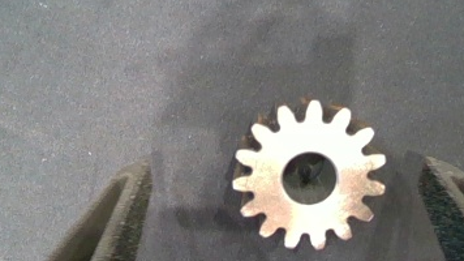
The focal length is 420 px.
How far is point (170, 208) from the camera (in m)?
0.146
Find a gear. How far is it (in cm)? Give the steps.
Location: (314, 137)
Edges: (306, 232), (312, 100)
Span in pixels = sqrt((312 - 306)^2 + (232 - 100)^2) = 132 px
True span: about 3.8 cm
Depth = focal length * true span / span in pixels = 420 * 3.8 / 132 = 12.1 cm
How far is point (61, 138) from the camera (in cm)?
14.0
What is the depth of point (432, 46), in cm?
12.7
